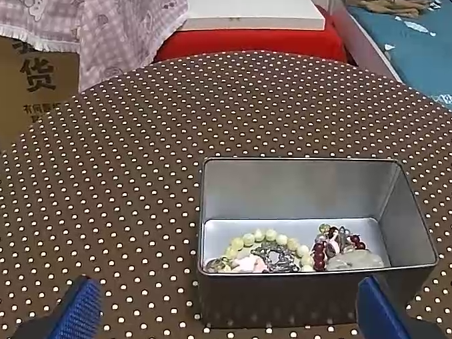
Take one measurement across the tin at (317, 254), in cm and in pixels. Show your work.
True span ~ 11.7 cm
Endpoints: (317, 158), (317, 325)
Span in the image = 325 - 158 = 167 px
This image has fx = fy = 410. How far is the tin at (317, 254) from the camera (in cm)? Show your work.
Depth = focal length * true span / span in the image = 410 * 11.7 / 167 = 28.7 cm
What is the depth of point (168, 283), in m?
0.29
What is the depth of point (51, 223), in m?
0.32
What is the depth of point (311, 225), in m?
0.33
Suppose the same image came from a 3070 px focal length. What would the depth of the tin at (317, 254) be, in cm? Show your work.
Depth = focal length * true span / span in the image = 3070 * 11.7 / 167 = 215.1 cm
